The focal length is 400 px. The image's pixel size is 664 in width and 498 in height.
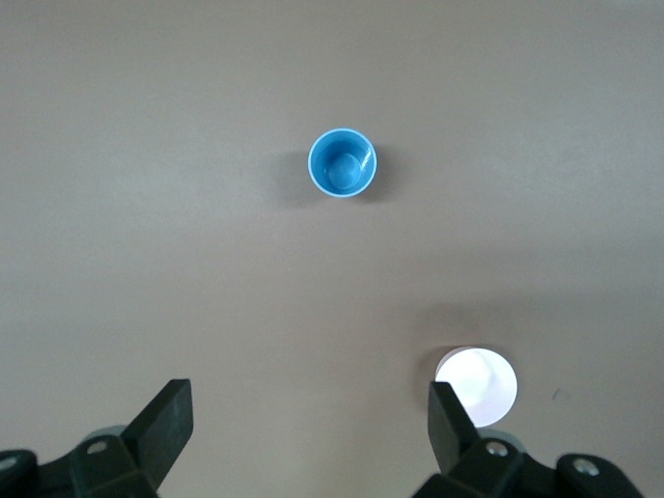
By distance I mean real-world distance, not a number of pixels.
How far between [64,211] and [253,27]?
0.393 metres

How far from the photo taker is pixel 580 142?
578 millimetres

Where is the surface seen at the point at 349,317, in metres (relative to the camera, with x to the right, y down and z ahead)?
(0.021, 0.098, 0.611)

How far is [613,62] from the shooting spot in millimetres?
566

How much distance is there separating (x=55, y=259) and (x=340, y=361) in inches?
18.32

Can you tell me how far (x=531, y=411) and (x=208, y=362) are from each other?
50.7 cm

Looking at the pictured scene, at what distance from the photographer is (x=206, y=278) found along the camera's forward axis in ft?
2.000

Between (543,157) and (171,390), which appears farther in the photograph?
(543,157)

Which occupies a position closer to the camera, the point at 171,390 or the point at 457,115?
the point at 171,390

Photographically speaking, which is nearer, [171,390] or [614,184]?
[171,390]

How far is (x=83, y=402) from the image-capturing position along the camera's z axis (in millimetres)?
633

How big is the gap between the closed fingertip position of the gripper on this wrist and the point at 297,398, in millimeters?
491

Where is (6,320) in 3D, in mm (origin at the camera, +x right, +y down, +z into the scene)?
(-513, 104, 623)

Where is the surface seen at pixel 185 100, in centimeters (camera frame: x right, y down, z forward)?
(-22.0, -22.5, 58.5)

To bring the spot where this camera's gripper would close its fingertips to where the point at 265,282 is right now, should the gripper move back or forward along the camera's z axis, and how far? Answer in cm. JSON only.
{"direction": "forward", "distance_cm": 44.4}

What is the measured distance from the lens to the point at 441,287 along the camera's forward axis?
0.604m

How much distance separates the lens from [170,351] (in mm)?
622

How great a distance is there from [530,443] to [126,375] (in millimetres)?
643

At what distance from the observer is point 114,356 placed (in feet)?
2.050

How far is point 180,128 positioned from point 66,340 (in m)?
0.376

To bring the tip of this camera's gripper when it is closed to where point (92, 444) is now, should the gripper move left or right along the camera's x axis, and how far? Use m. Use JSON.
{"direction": "left", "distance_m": 0.055}

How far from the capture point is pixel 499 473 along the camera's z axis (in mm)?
96

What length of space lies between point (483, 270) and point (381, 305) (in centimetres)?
16.2

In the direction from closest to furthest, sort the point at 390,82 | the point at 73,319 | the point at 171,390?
the point at 171,390 < the point at 390,82 < the point at 73,319

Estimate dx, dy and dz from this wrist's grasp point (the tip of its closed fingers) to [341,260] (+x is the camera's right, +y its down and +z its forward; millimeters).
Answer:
(20, -51, 439)

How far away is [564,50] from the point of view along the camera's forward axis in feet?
1.858

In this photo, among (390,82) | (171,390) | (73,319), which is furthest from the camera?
(73,319)
